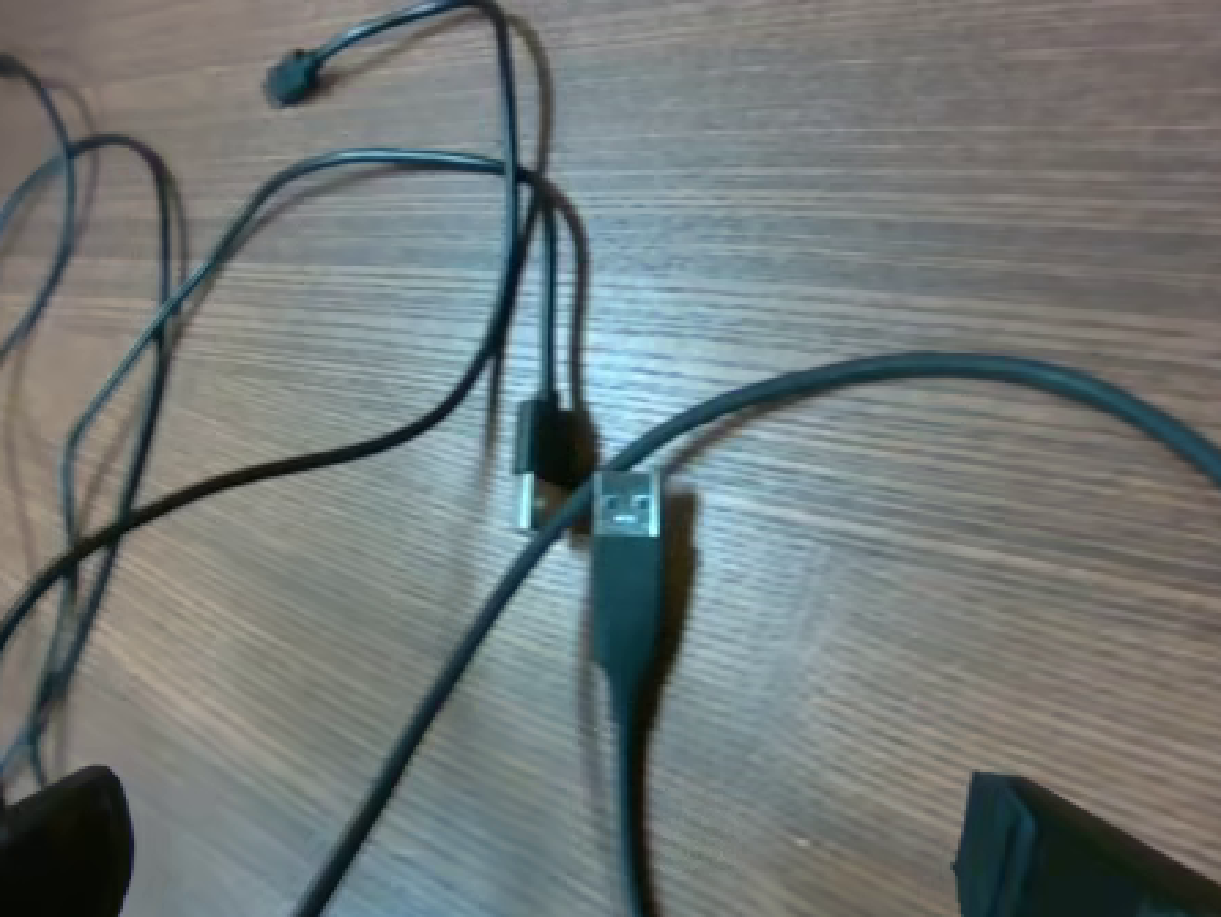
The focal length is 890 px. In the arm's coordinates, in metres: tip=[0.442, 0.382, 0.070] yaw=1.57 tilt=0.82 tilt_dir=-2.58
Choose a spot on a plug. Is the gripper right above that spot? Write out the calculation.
Plug: at (297, 72)
Spot straight below the gripper: (774, 770)
Error right in the picture ≈ -0.133 m
Error up in the picture ≈ 0.196 m
Picture right, in the arm's axes = (cos(yaw), sin(yaw)) = (cos(1.57), sin(1.57)) = (0.001, 1.000)
Picture up, in the arm's axes = (-sin(yaw), cos(yaw)) = (-1.000, 0.001)
Move = error right · picture right + error up · picture up = -0.133 · (0.001, 1.000) + 0.196 · (-1.000, 0.001) = (-0.196, -0.133) m
Goal = tip + move = (0.442, 0.382) + (-0.196, -0.133) = (0.246, 0.249) m
Distance to move = √((-0.196)² + (-0.133)²) = 0.237 m
Lined up (within 0.02 m)? 0.237 ≥ 0.02, so no
